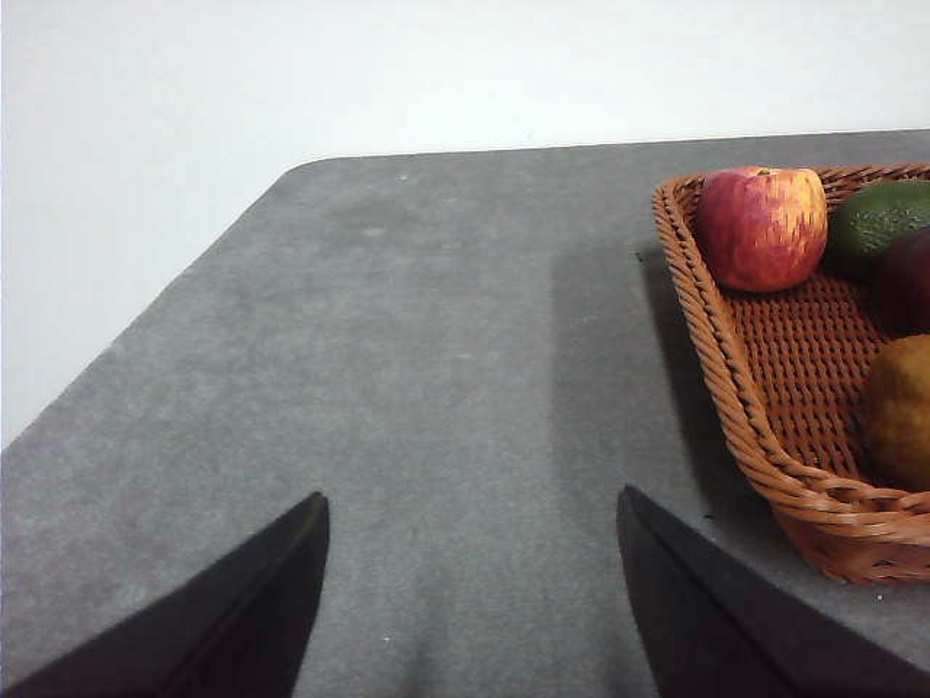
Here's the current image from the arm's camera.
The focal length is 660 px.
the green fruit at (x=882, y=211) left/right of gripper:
Right.
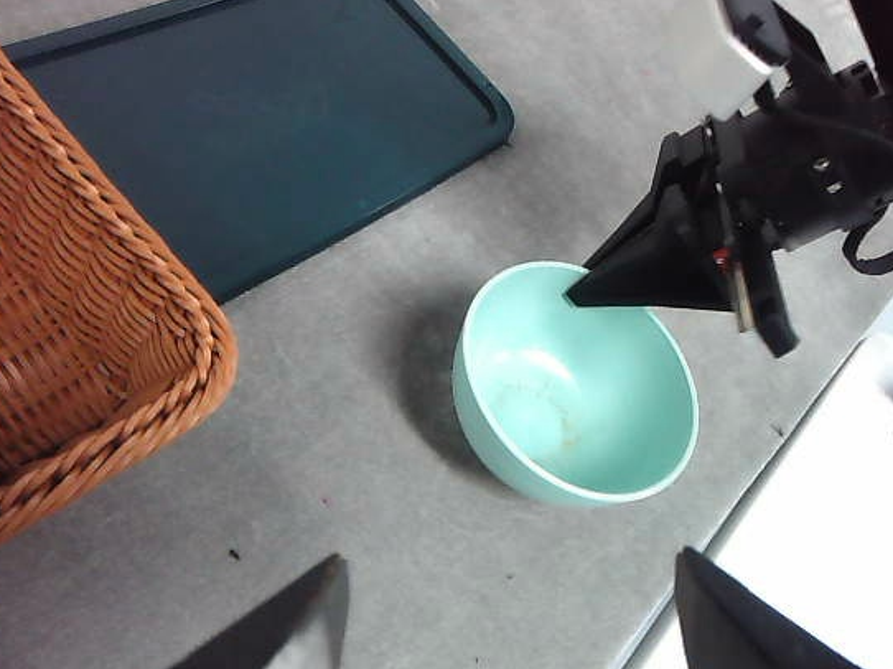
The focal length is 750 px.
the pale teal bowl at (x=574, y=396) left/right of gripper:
Right.
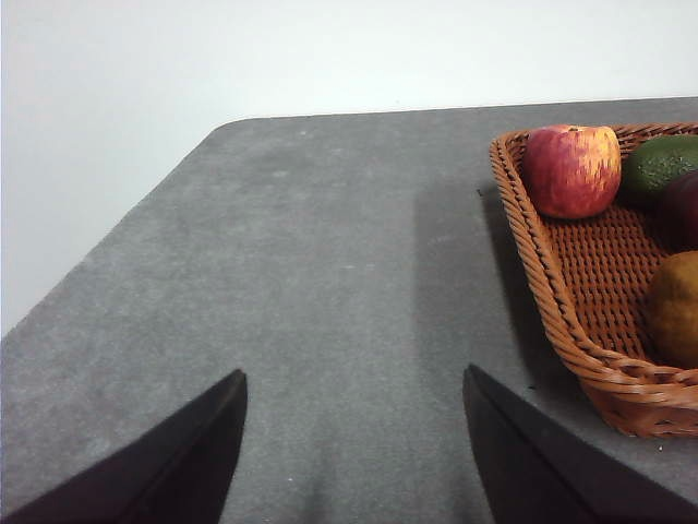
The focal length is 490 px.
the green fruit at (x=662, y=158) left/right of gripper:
Right.
